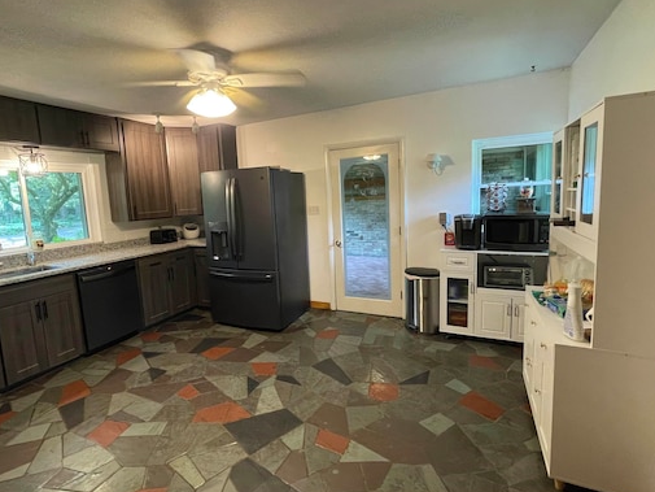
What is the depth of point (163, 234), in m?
4.727
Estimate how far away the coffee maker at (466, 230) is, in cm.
331.6
